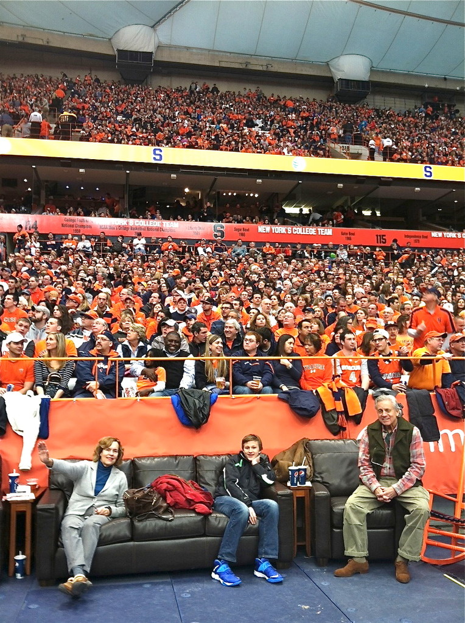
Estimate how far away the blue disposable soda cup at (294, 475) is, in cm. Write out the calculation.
Endpoints: (293, 465), (294, 487)
Actual size ≈ 20.5 cm
Size in the image = √((294 - 293)² + (487 - 465)²) = 22 px
Focal length ≈ 550 px
Depth = focal length × actual size / size in the image = 550 × 20.5 / 22 = 512.5 cm
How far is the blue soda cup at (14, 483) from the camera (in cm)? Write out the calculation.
Endpoints: (13, 471), (14, 493)
Actual size ≈ 19.4 cm
Size in the image = √((14 - 13)² + (493 - 471)²) = 22 px
Depth = focal length × actual size / size in the image = 550 × 19.4 / 22 = 485.0 cm
